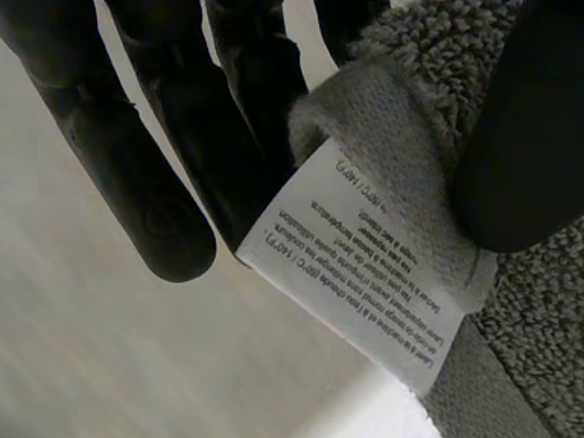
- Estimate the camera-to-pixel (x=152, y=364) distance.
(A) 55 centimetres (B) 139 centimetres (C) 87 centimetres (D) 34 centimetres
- A
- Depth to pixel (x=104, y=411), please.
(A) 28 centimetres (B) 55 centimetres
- B
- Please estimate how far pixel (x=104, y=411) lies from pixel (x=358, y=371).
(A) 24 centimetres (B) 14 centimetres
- A
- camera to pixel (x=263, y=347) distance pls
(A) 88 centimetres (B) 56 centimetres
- B
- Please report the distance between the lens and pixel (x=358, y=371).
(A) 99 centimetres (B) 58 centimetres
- B
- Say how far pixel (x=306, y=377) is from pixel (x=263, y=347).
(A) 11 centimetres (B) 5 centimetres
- B
